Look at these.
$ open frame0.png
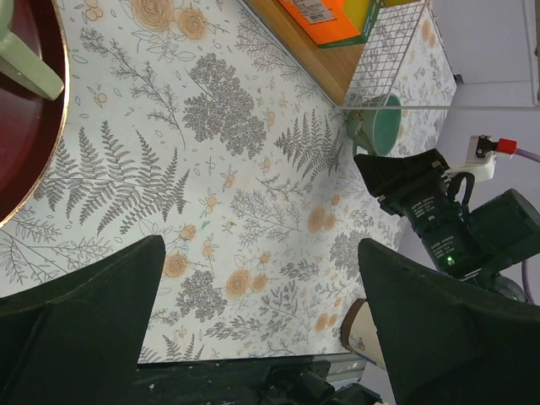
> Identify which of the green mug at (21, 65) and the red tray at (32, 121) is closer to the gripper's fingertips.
The green mug.
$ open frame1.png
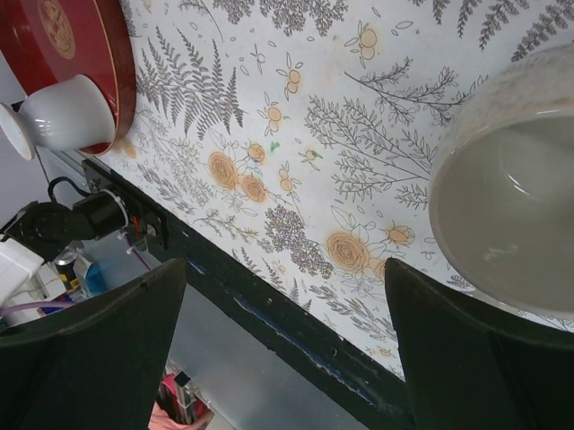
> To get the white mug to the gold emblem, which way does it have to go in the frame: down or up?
Up.
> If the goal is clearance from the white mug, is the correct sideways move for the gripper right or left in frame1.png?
Right.
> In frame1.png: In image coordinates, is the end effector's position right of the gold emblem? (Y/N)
Y.
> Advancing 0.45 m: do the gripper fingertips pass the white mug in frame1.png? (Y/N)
Y.
